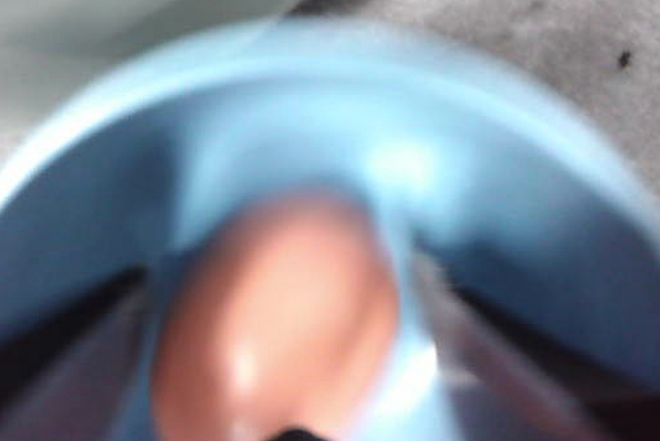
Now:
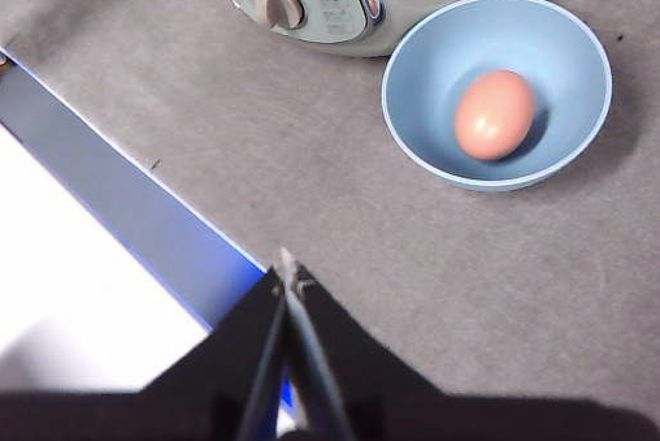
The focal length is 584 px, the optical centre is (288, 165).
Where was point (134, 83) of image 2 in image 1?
out of view
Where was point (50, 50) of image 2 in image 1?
out of view
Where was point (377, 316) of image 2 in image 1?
out of view
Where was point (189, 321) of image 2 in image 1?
out of view
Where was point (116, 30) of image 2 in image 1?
out of view
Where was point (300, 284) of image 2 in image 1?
on the gripper
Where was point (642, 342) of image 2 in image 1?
out of view
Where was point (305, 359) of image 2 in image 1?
on the gripper
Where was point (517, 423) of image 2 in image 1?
on the gripper
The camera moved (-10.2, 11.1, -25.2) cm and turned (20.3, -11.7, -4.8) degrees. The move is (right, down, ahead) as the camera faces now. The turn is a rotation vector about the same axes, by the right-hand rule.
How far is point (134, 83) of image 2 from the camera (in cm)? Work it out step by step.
Match in image 1: out of view, so can't triangulate
Depth ≈ 48.5 cm
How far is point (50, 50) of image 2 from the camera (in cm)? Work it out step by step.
Match in image 1: out of view, so can't triangulate
Depth ≈ 53.0 cm
